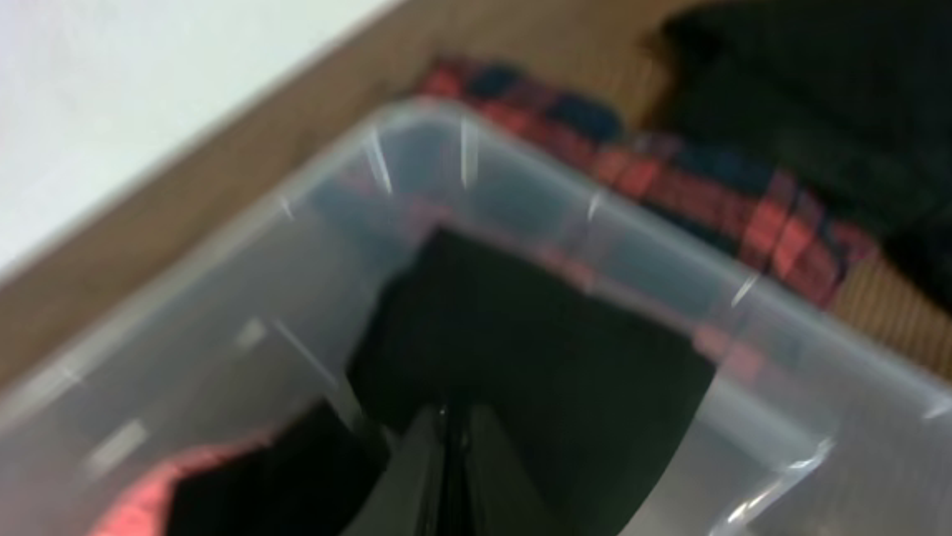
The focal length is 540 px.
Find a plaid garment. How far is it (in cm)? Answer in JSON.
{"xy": [728, 198], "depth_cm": 26.7}
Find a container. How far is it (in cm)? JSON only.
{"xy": [110, 402], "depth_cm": 16.6}
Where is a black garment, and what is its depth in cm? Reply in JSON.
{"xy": [490, 336], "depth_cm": 17.4}
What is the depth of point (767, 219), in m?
0.257
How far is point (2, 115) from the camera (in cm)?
30.7
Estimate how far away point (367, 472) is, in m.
0.193
